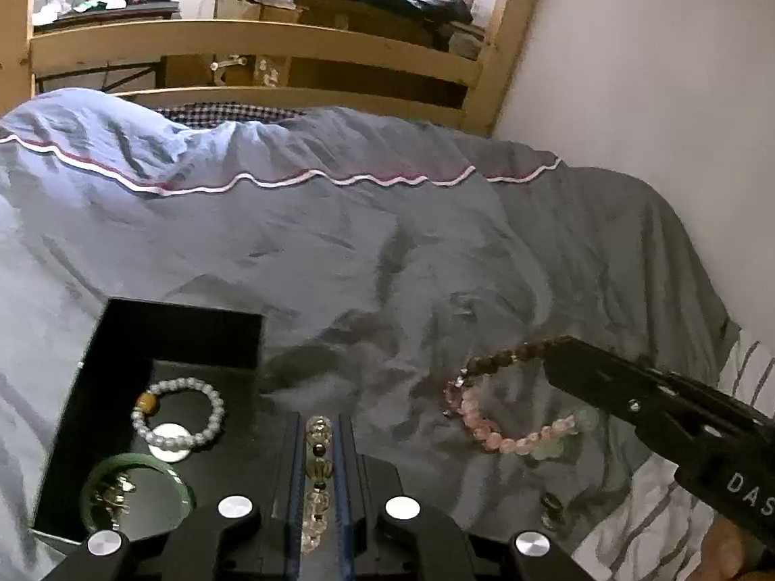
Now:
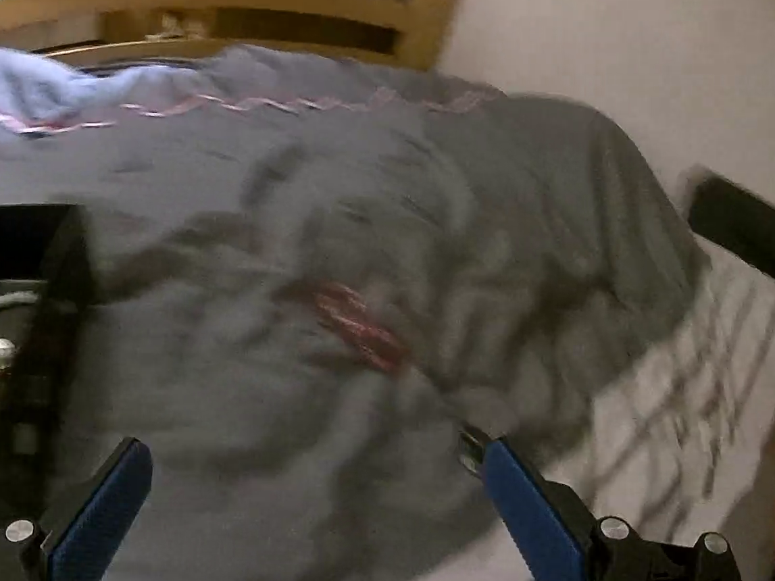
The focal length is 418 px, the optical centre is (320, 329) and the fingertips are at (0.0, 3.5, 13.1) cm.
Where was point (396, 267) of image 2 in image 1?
[496, 363]
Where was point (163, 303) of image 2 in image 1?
[324, 396]
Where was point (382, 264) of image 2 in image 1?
[485, 360]
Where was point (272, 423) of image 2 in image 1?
[422, 498]
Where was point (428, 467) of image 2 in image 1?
[520, 525]
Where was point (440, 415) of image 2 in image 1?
[528, 485]
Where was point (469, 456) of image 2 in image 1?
[546, 515]
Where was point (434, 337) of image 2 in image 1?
[524, 423]
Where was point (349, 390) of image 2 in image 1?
[468, 470]
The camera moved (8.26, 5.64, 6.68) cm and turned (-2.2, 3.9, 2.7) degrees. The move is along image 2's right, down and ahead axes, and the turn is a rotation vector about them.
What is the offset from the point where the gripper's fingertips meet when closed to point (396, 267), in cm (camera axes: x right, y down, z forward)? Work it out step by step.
Match in image 1: (496, 363)
Lens distortion: small
Without the rotation = (496, 363) rotated by (2.2, -3.9, -2.7) degrees = (464, 339)
Disparity in y = 339 - 267 = 72 px
Pixels from centre = 339 - 329 = 10 px
Depth = (focal length * move down - pixels from centre * move ahead) / disparity = (418 * 5.64 - 10 * 6.68) / 72 = (2357.52 - 66.8) / 72 = 2290.72 / 72 = 31.8 cm
Right of the camera = (x - centre x) * depth / focal length = (396 - 320) * 31.8 / 418 = 5.8 cm
Down from the camera = (y - centre y) * depth / focal length = (267 - 329) * 31.8 / 418 = -4.7 cm
From the fingertips = (right, down, depth) - fingertips = (5.8, -4.7, 31.8) - (0.0, 3.5, 13.1) = (5.8, -8.2, 18.7) cm
Between the fingers? no
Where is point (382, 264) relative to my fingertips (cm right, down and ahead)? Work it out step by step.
Match in image 1: (485, 360)
Lens distortion: too large to triangulate
Depth by eye: about 30.7 cm
Right of the camera = (x - centre x) * depth / focal length = (382 - 320) * 30.7 / 418 = 4.6 cm
Down from the camera = (y - centre y) * depth / focal length = (264 - 329) * 30.7 / 418 = -4.8 cm
From the fingertips = (right, down, depth) - fingertips = (4.6, -4.8, 30.7) - (0.0, 3.5, 13.1) = (4.6, -8.3, 17.6) cm
Between the fingers? no
